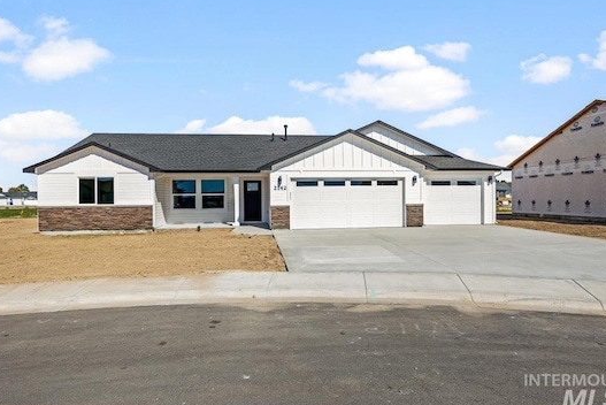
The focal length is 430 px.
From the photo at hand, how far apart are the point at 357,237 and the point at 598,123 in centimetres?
2268

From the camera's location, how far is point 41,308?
774 cm

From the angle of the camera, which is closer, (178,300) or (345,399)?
(345,399)

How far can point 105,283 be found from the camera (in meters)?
9.23

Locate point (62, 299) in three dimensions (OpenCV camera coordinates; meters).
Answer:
(-4.60, 1.86, 8.12)

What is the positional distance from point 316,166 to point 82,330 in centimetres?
1564

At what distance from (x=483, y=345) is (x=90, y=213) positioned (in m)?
20.0

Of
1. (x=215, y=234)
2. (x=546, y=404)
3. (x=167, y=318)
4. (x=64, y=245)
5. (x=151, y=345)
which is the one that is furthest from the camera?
(x=215, y=234)

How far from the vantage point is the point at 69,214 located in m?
20.8

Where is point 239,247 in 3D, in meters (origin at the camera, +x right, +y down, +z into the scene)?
(-2.19, 1.57, 14.75)

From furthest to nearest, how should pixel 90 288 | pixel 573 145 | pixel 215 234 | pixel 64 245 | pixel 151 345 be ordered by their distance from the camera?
pixel 573 145
pixel 215 234
pixel 64 245
pixel 90 288
pixel 151 345

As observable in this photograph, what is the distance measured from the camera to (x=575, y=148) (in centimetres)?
3099

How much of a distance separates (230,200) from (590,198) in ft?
80.7

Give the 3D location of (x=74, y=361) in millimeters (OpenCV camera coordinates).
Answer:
(-2833, 1970, 5261)

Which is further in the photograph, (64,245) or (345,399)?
(64,245)

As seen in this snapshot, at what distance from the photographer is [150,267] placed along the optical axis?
11201mm

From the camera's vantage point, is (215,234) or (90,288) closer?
(90,288)

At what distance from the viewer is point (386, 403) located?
4.16 m

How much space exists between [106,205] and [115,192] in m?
0.77

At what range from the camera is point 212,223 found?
23.4 meters

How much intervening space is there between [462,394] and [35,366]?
16.1ft

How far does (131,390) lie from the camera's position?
14.7 ft

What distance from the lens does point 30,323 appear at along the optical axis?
6832mm
